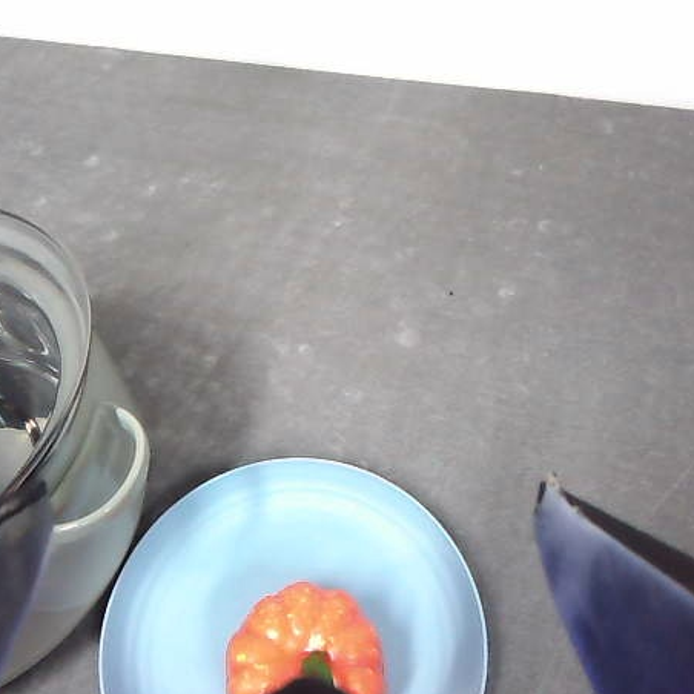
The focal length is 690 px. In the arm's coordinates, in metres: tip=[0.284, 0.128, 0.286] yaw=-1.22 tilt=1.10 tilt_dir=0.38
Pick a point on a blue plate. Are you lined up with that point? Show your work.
Blue plate: pixel (269, 525)
Going straight down, the gripper lands at: (308, 674)
Offset right in the picture ≈ -0.027 m
Offset up in the picture ≈ 0.136 m
Picture right, in the arm's axes = (cos(yaw), sin(yaw)) = (cos(-1.22), sin(-1.22)) = (0.344, -0.939)
Picture up, in the arm's axes = (-sin(yaw), cos(yaw)) = (0.939, 0.344)
Move = offset right * picture right + offset up * picture up = -0.027 * (0.344, -0.939) + 0.136 * (0.939, 0.344) = (0.118, 0.072) m
Goal = tip + move = (0.284, 0.128) + (0.118, 0.072) = (0.402, 0.200) m
Length of the move = sqrt(0.118^2 + 0.072^2) = 0.138 m
Lined up (within 0.02 m)? 0.138 >= 0.02, so no
